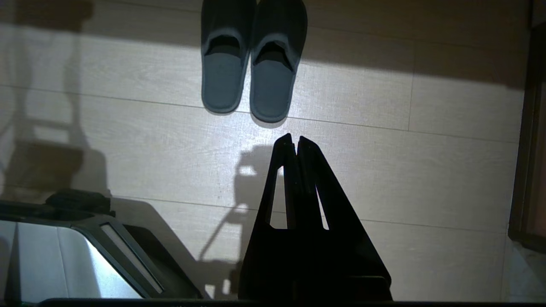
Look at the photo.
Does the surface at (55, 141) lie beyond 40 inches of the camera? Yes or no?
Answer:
No.
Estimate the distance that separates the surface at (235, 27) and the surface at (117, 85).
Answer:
Approximately 10.6 inches.
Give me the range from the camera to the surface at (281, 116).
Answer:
Approximately 21.0 inches.
